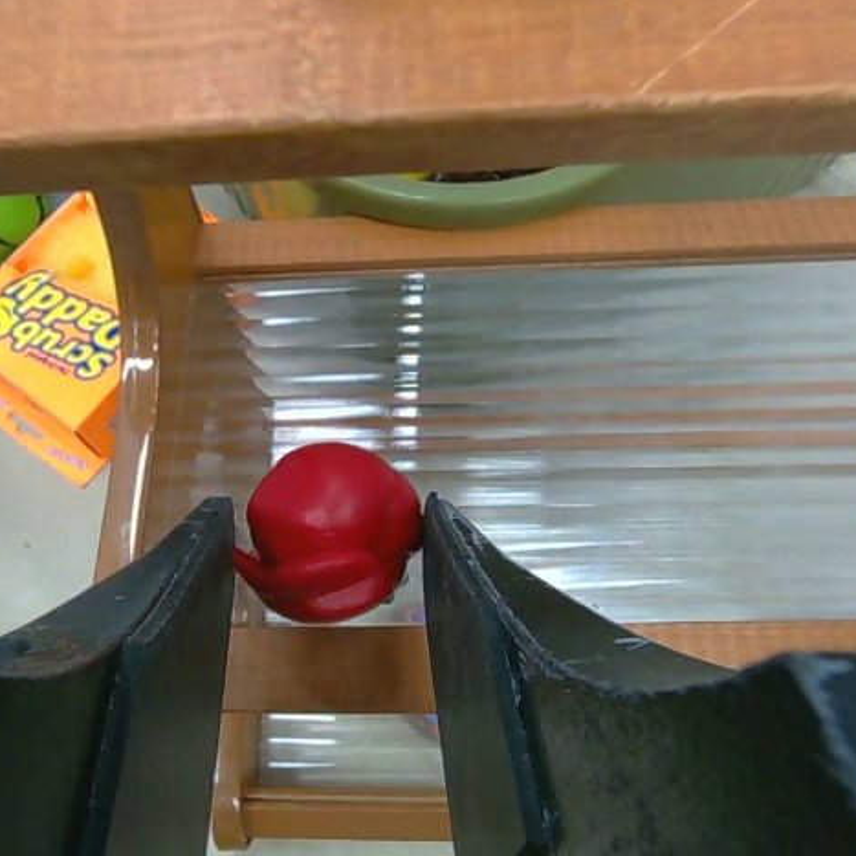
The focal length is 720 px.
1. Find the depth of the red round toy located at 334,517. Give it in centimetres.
Approx. 12.9 centimetres
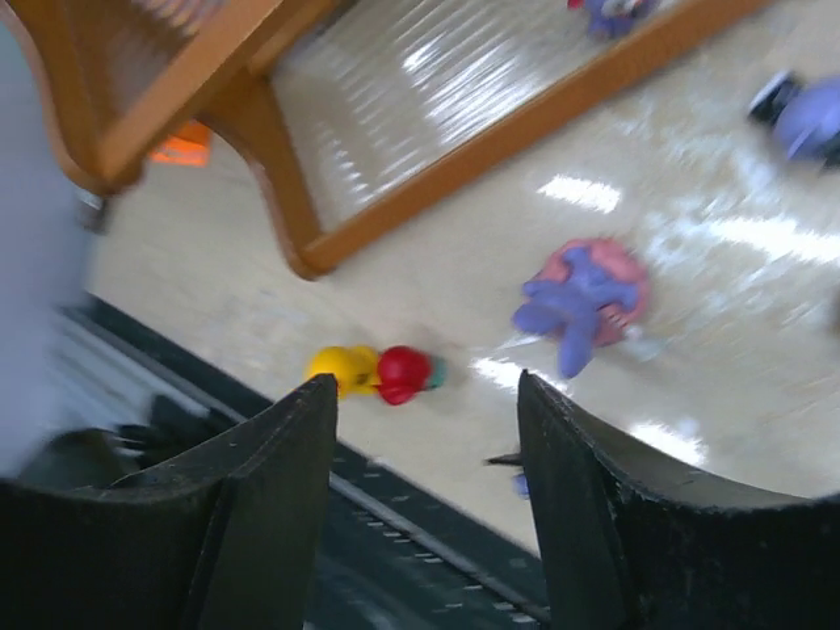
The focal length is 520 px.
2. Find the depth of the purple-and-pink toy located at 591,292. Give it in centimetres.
Approx. 26.2 centimetres
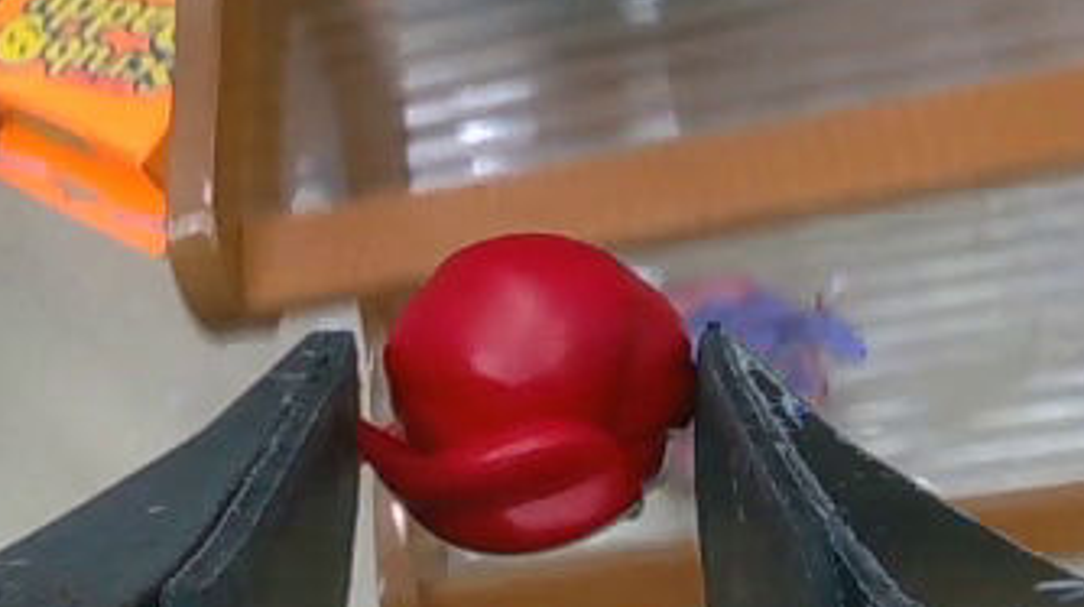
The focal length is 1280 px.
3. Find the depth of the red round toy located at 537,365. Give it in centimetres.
Approx. 12.9 centimetres
